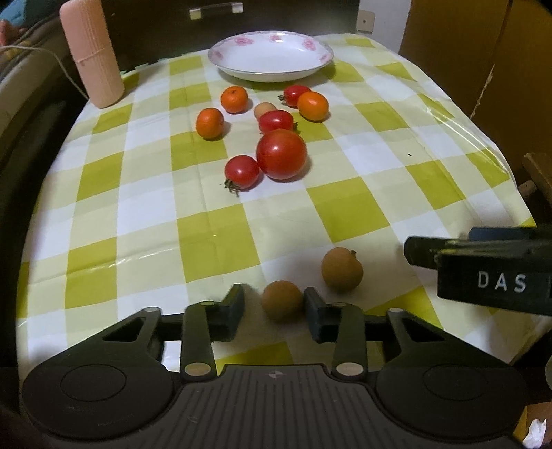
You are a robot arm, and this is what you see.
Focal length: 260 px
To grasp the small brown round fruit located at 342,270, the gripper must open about 26mm.
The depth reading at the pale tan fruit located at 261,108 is 254mm.
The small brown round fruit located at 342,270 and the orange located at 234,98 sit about 219mm from each other.
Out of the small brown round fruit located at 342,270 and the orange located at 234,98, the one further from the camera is the orange.
